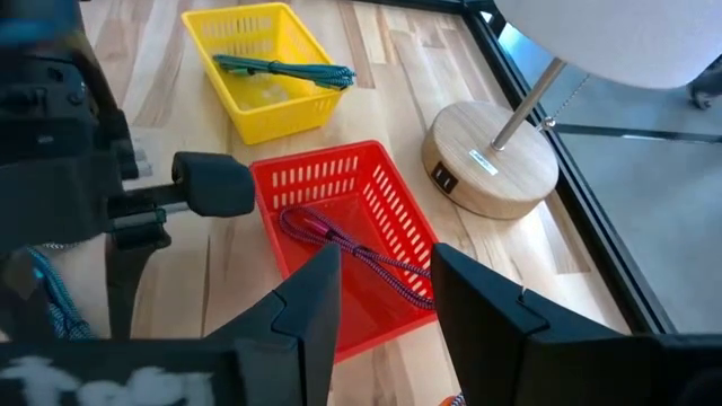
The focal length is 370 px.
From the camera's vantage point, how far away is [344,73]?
33.7 centimetres

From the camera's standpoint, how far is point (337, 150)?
0.967 ft

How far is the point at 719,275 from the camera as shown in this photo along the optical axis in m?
1.63

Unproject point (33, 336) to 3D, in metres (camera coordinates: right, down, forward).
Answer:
(-0.154, 0.064, 0.172)

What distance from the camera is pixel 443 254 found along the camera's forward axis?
0.10 metres

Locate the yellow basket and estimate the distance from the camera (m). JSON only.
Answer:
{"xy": [265, 120], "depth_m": 0.328}

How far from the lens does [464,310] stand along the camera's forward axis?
8.7 cm

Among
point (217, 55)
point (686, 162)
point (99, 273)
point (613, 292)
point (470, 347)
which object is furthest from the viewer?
point (686, 162)

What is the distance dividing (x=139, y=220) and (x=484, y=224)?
0.29 meters

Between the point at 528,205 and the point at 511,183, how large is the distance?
0.090ft

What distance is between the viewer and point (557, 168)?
1.330 ft

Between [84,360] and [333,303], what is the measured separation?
2.13 inches

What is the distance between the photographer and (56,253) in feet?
0.85

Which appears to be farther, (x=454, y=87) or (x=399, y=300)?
(x=454, y=87)

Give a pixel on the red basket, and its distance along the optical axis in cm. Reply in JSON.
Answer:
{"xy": [337, 226], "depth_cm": 29.0}

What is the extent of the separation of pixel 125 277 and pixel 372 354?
169 millimetres

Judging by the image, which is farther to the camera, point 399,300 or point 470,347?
point 399,300

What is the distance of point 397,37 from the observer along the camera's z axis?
518 millimetres

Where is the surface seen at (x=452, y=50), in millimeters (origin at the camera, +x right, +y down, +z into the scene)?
(136, -219, 531)

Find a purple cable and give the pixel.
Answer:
(351, 248)
